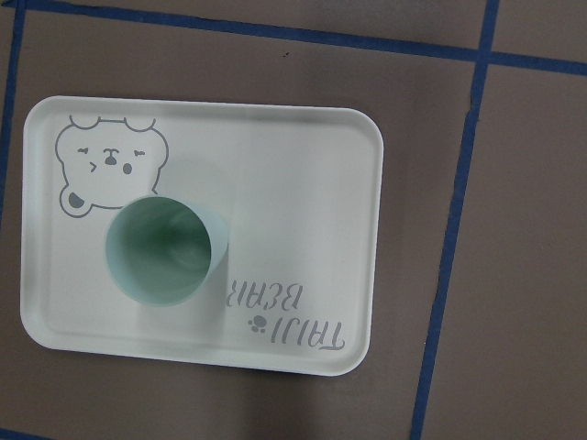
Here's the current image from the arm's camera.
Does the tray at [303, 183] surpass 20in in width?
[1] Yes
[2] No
2

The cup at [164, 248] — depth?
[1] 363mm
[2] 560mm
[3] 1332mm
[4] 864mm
1

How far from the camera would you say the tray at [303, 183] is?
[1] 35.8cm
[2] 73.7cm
1

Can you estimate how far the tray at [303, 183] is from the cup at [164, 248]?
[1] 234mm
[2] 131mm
2

